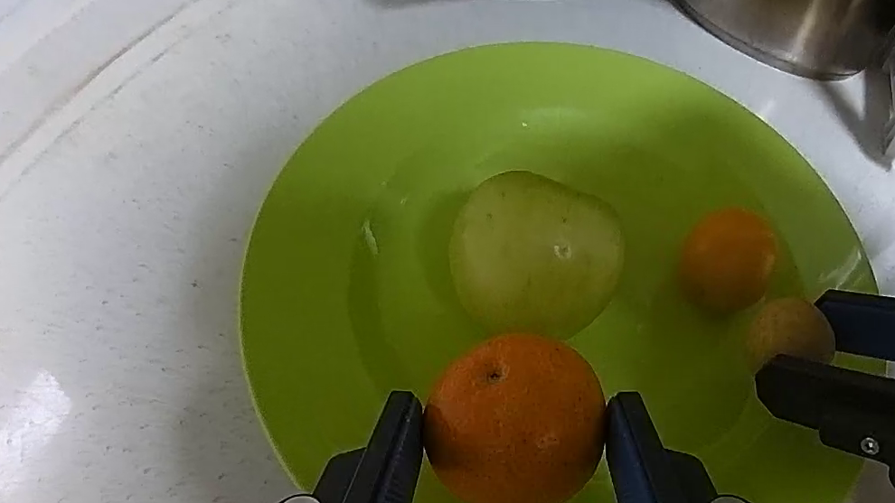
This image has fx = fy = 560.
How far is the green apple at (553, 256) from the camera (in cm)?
15.5
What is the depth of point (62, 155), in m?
0.201
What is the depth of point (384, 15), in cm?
27.0
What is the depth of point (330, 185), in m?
0.183
